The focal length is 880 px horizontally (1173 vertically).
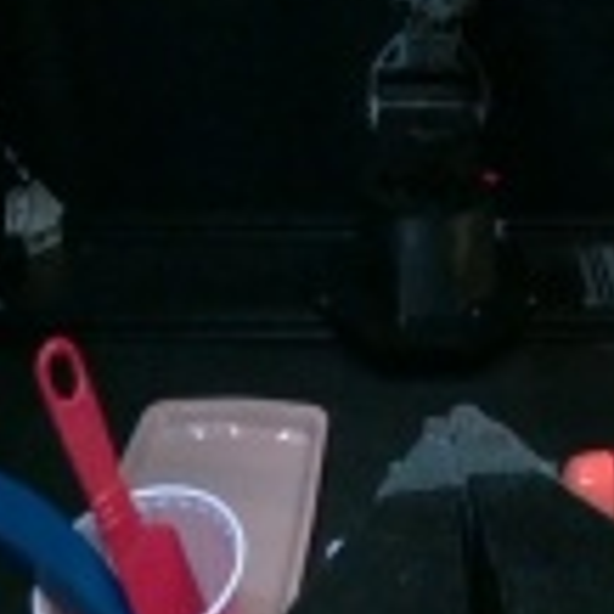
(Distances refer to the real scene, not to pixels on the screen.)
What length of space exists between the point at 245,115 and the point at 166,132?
8.4 centimetres

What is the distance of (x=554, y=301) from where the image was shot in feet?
2.686

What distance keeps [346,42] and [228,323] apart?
9.76 inches

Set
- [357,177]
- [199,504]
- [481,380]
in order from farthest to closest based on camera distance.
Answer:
[357,177]
[481,380]
[199,504]

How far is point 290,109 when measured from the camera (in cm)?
91.8

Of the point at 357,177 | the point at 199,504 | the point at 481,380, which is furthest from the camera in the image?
the point at 357,177

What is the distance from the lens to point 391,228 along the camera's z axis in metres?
0.745

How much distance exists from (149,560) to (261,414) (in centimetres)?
25.7

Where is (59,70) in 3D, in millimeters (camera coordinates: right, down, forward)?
(-245, -178, 932)

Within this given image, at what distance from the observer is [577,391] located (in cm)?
69.9

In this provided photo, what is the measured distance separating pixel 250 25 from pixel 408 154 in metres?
0.231

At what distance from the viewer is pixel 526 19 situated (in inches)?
33.53

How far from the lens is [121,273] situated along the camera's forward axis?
0.904m

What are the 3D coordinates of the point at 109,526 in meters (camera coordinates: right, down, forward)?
(-0.094, 0.080, 0.441)

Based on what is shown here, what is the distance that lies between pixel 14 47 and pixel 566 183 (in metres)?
0.563

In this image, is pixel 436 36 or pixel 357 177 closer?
pixel 436 36

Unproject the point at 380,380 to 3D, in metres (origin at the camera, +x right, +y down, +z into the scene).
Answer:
(0.062, 0.046, 0.736)

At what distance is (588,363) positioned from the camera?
0.728 metres

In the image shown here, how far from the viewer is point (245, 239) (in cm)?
94.4

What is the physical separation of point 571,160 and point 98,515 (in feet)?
2.031

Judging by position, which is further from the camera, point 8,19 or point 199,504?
point 8,19

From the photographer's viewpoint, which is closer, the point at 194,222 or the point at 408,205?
the point at 408,205

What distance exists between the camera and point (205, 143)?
3.102 ft
